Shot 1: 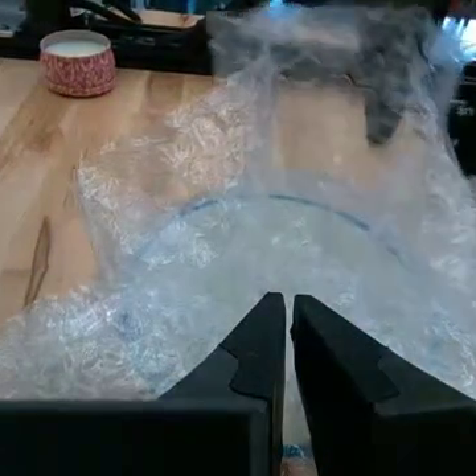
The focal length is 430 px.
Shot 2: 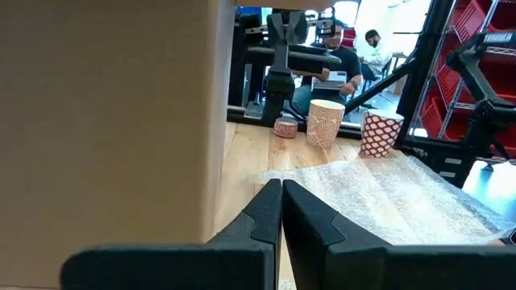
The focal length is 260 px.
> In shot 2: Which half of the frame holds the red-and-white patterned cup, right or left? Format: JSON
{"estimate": "right"}
